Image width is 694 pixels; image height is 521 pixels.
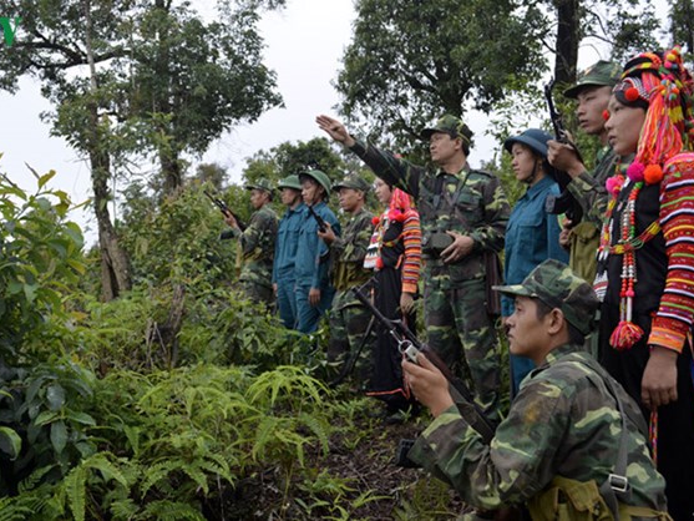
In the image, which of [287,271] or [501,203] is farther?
[287,271]

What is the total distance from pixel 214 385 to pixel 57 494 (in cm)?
130

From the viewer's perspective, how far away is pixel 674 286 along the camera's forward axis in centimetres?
270

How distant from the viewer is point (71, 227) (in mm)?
3427

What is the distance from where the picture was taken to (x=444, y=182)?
516cm

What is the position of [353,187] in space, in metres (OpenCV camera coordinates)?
(0.06, -0.72, 6.90)

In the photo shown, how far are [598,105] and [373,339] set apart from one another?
10.5 feet

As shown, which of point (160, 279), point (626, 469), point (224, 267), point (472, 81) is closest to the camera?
point (626, 469)

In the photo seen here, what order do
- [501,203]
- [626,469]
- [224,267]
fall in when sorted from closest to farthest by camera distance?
[626,469] < [501,203] < [224,267]

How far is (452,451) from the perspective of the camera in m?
2.30

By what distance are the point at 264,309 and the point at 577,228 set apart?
140 inches

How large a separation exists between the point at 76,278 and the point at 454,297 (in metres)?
2.56

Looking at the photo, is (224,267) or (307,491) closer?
(307,491)

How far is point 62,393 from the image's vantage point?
3198mm

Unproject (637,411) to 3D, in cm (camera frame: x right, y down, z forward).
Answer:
(98, 51, 239)

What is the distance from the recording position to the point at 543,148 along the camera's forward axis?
4367 millimetres

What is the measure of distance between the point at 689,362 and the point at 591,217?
959 mm

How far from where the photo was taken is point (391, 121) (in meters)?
22.8

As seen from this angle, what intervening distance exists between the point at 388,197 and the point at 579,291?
3754 mm

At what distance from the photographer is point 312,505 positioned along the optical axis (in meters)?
3.73

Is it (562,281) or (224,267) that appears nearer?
(562,281)

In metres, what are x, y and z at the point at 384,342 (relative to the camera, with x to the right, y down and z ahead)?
(0.31, 0.67, 5.76)

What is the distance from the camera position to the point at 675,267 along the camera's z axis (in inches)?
107
